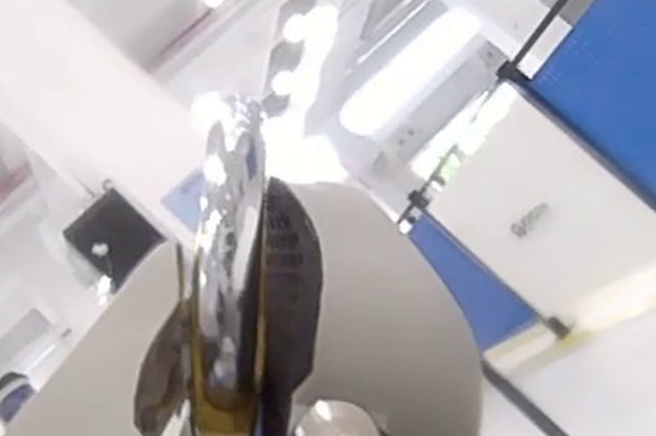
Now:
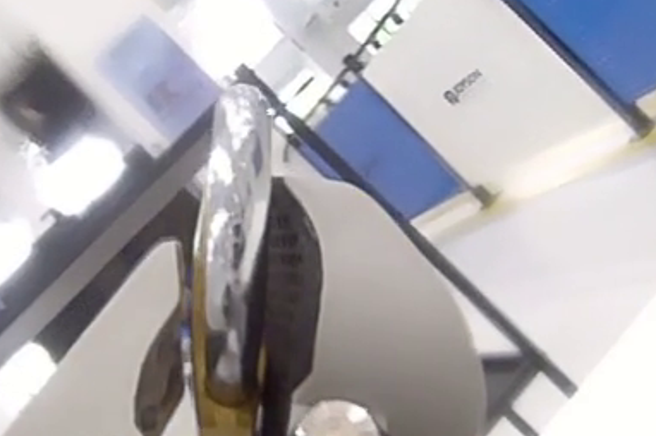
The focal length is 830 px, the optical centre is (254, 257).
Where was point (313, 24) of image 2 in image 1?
[379, 163]
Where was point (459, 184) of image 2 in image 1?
[532, 316]
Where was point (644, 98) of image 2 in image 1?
out of view
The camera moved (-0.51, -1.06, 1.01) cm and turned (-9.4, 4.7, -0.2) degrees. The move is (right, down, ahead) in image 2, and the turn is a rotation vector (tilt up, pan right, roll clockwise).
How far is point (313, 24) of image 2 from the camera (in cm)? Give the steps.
Match in image 1: (379, 163)
Lens distortion: small
Without the rotation = (379, 163) rotated by (9.4, -4.7, 0.2) degrees = (313, 23)
Shift in y = 23 − 24 = -1 px, too small to triangulate
Depth ≈ 572.6 cm
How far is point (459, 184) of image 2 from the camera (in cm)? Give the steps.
Match in image 1: (532, 316)
Lens distortion: small
Without the rotation = (532, 316) rotated by (9.4, -4.7, 0.2) degrees = (458, 180)
Shift in y = 180 − 184 = -4 px, too small to triangulate
Depth ≈ 445.8 cm
